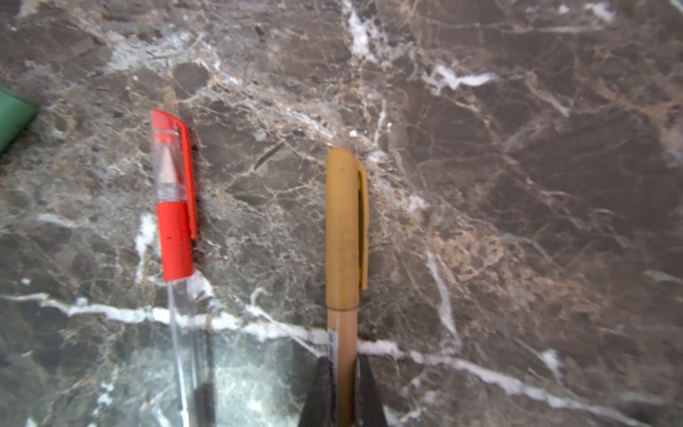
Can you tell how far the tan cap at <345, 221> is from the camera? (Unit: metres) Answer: 0.092 metres.
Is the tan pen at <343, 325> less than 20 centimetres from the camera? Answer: Yes.
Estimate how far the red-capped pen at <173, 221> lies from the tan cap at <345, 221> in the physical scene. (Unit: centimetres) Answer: 6.9 centimetres.
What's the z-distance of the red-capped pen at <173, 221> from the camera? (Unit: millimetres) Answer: 96 millimetres.
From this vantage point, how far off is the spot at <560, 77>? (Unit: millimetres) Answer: 106 millimetres.
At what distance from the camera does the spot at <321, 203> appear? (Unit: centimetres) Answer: 10.4 centimetres.
